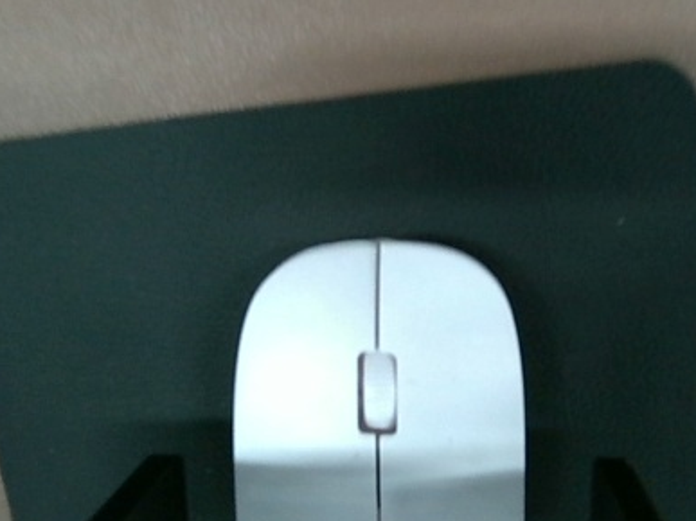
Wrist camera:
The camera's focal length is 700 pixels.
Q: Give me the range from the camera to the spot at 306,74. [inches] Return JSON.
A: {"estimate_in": 6}
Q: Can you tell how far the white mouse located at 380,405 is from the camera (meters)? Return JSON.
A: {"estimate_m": 0.14}
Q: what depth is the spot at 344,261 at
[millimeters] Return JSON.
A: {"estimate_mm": 136}
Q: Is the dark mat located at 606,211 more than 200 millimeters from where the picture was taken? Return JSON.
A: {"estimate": false}
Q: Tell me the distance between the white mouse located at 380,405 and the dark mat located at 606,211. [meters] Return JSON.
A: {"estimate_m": 0.06}
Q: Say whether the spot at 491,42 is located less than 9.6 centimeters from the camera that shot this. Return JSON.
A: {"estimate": false}
